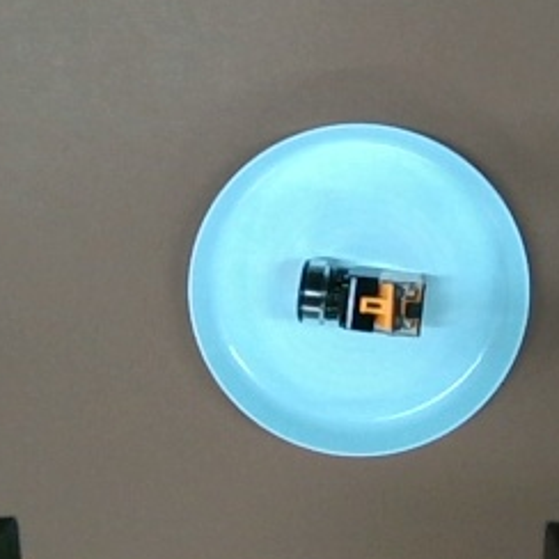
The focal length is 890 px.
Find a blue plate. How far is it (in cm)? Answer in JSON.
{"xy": [367, 193], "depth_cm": 49.0}
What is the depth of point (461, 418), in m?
0.494
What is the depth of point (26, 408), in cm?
52.5
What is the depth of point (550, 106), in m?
0.480
